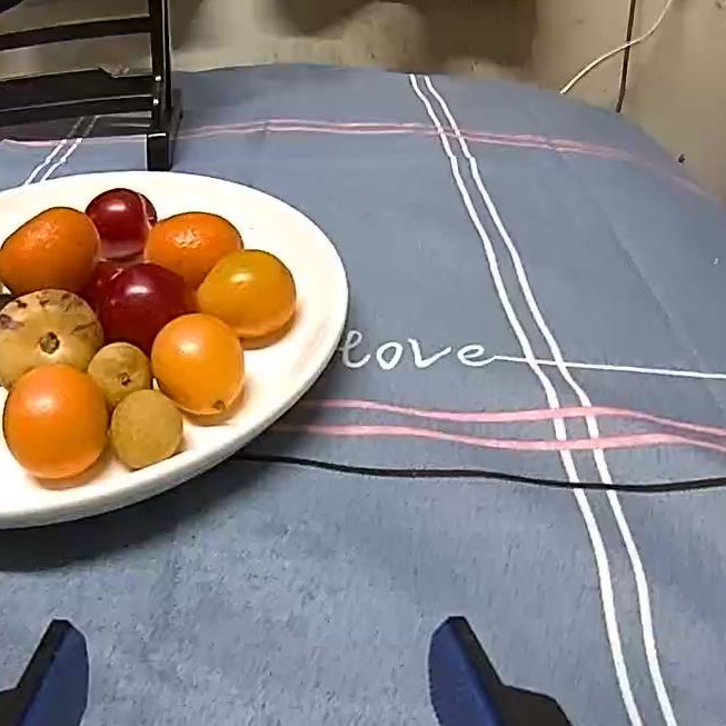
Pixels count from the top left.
If the picture were flipped upside down, would the orange tomato at (188, 242) be above the orange fruit at (200, 368)?
Answer: no
If the photo were rotated a quarter turn clockwise, would the orange fruit at (200, 368) end up nearer the top or bottom?
Answer: top
